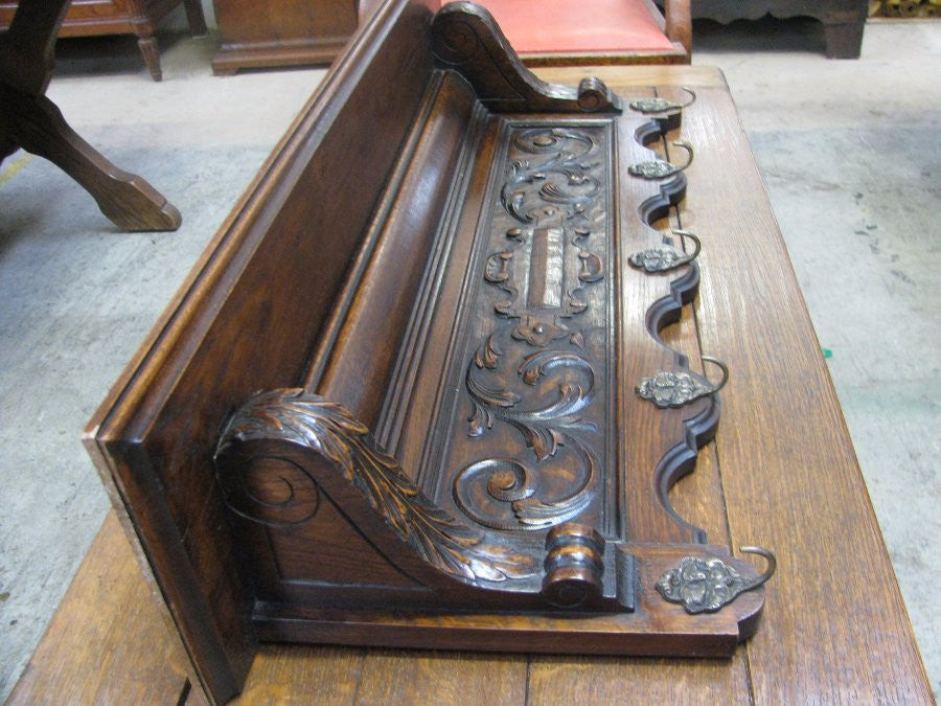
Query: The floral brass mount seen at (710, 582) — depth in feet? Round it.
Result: approx. 4 ft
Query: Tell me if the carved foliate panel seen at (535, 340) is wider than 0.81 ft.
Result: no
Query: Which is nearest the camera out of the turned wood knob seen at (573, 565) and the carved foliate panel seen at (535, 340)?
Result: the turned wood knob
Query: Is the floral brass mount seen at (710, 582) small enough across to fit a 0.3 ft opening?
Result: yes
